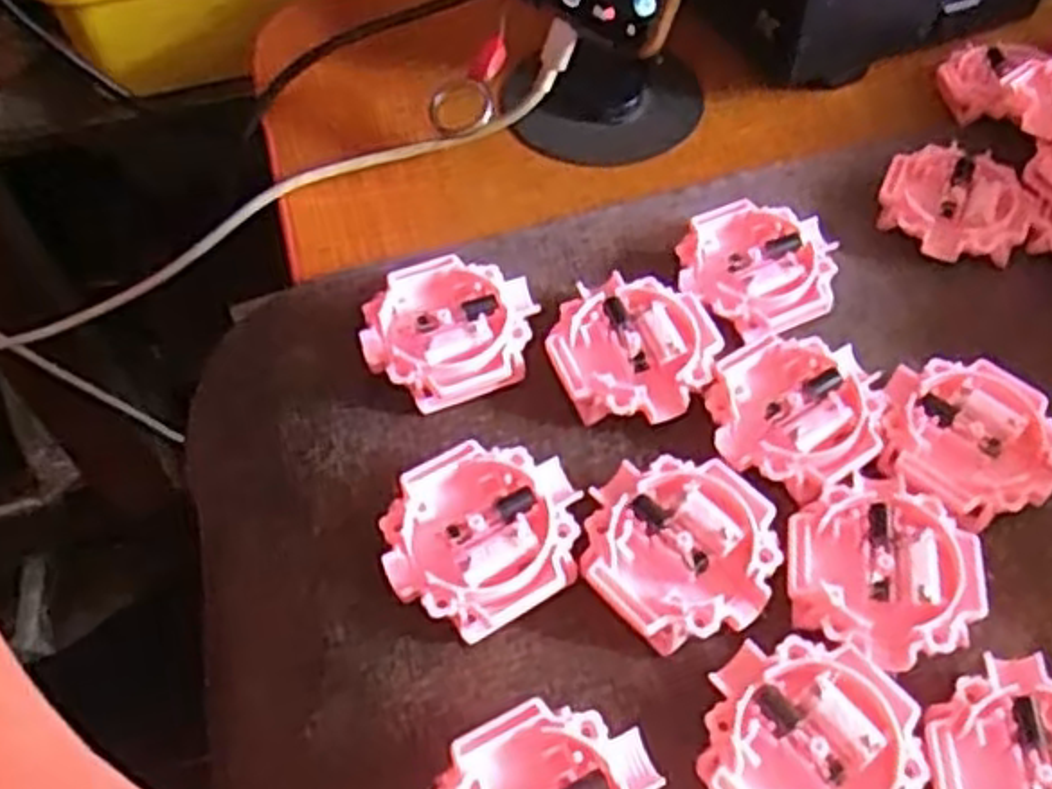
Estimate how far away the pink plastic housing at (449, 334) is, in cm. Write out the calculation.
Edge pixels: (358, 336), (531, 336)
Actual span ~ 5.6 cm
Apparent span = 531 - 358 = 173 px
Focal length ~ 1030 px
Distance = focal length * actual span / apparent span = 1030 * 5.6 / 173 = 33.3 cm
